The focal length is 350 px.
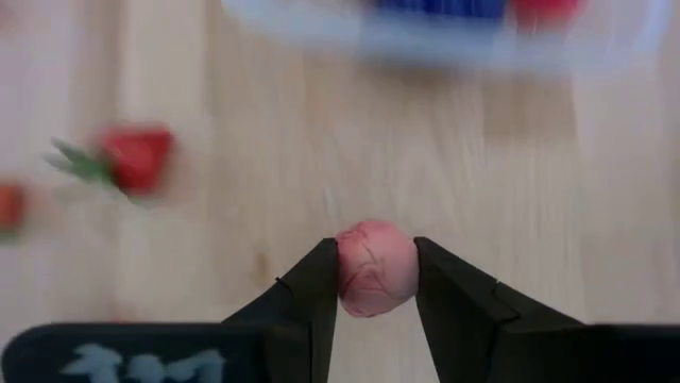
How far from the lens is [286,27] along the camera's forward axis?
0.179m

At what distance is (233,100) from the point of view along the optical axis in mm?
176

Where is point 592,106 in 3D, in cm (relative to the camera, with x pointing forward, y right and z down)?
(17.9, 13.3, -4.5)

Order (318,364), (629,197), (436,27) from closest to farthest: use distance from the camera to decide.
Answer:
1. (318,364)
2. (436,27)
3. (629,197)

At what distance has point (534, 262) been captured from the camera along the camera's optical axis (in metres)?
0.173

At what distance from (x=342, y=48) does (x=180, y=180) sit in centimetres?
10.8

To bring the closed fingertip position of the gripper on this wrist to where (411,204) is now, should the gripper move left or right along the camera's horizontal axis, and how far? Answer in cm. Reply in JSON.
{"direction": "right", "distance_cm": 2.5}

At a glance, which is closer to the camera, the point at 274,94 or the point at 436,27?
the point at 436,27

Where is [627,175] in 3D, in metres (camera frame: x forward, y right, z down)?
(0.177, 0.150, -0.009)

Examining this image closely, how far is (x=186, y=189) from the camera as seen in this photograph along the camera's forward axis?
0.172 meters

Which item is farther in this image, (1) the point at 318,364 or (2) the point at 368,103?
(2) the point at 368,103

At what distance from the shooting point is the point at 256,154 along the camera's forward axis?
174 mm

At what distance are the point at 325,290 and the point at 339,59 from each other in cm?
14.1

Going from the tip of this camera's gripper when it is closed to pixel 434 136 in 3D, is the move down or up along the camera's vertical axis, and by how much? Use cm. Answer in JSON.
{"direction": "up", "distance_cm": 4.7}

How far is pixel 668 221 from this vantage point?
0.175 m

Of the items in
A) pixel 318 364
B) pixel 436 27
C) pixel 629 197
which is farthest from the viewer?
pixel 629 197

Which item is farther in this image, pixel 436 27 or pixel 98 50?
pixel 98 50

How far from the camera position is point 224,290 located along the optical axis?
16.9 cm

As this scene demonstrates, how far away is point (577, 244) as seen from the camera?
0.174 m

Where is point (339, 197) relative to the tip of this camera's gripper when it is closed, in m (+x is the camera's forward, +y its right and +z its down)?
(0.064, -0.012, -0.016)

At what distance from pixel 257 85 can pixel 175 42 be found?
1.95 inches

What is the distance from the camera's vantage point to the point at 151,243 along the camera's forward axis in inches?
6.69

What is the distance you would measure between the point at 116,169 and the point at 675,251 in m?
0.276

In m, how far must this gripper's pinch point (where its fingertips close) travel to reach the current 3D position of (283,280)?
0.042

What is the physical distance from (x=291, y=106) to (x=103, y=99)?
98mm

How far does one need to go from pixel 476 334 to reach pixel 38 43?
240 millimetres

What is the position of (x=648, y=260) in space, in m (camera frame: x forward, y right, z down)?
(0.174, 0.159, 0.035)
